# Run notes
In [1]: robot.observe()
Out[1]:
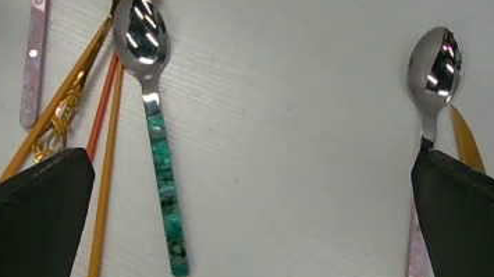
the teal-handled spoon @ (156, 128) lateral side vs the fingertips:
left
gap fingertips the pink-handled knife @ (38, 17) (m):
0.338
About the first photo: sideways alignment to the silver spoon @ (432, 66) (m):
0.137 right
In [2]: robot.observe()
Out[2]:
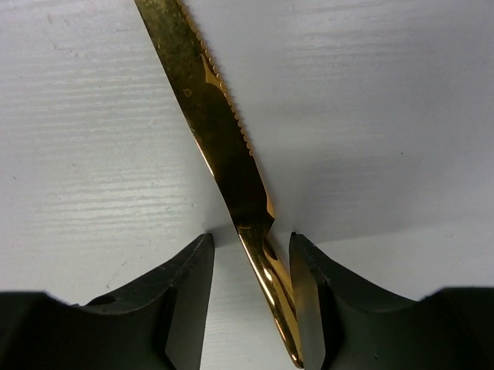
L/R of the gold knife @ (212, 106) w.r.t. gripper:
left
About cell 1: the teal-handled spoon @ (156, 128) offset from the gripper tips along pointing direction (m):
0.154
